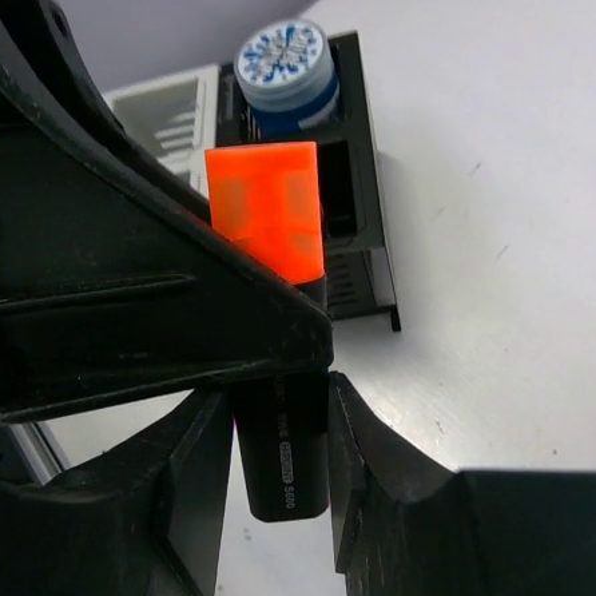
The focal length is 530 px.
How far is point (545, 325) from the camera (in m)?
0.391
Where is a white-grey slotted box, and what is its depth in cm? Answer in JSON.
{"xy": [173, 114], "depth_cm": 43.1}
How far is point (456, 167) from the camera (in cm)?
46.7
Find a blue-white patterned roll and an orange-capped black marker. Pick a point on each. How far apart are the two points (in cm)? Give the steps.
Blue-white patterned roll: pixel (282, 66), depth ≈ 33.3 cm
Orange-capped black marker: pixel (266, 214), depth ≈ 12.1 cm
Difference in the image plane ≈ 13.6 cm
Depth difference = 33.3 − 12.1 = 21.2 cm
Straight-line distance = √(difference in the image plane² + depth difference²) = √(13.6² + 21.2²) = 25.2 cm
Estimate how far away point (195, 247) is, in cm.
11.1
